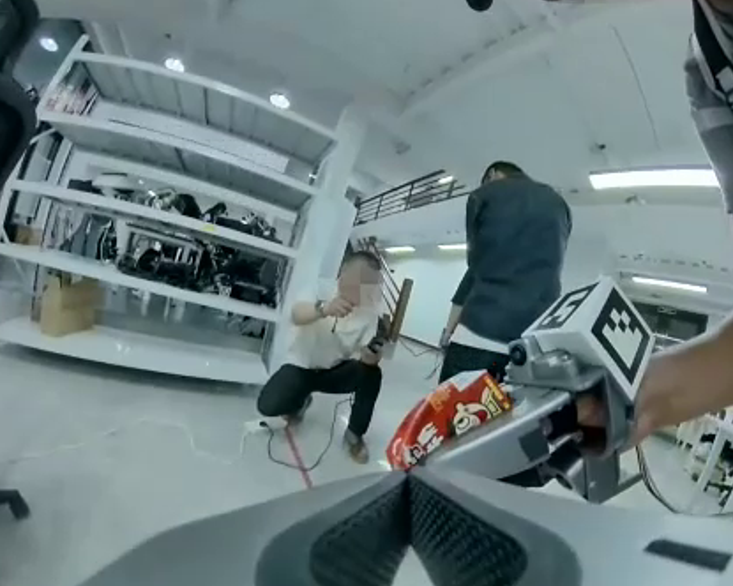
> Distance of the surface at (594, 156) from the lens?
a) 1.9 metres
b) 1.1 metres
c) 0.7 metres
a
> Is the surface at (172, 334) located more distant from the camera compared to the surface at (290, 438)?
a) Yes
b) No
a
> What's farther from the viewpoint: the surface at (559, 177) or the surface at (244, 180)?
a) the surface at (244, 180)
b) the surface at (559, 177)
b
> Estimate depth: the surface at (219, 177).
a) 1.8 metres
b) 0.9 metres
a
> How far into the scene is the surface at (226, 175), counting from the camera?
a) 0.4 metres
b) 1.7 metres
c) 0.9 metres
b
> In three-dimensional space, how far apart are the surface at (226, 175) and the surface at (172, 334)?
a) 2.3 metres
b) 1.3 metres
b
